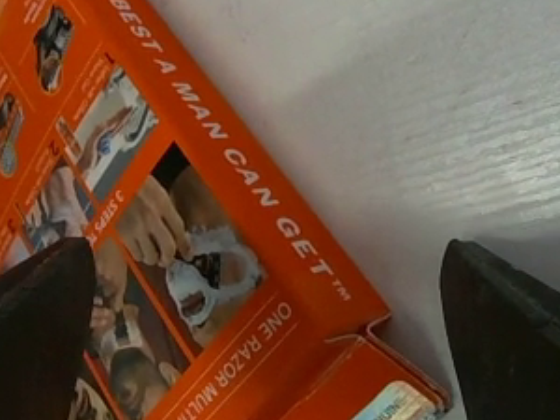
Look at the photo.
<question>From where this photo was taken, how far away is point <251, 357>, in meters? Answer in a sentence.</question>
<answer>Point <251, 357> sits 0.16 m from the camera.</answer>
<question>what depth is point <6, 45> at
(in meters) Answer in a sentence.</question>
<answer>In camera coordinates, point <6, 45> has a depth of 0.21 m.</answer>
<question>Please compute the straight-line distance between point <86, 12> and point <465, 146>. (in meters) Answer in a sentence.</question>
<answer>Measured in 3D, the distance from point <86, 12> to point <465, 146> is 0.10 m.</answer>
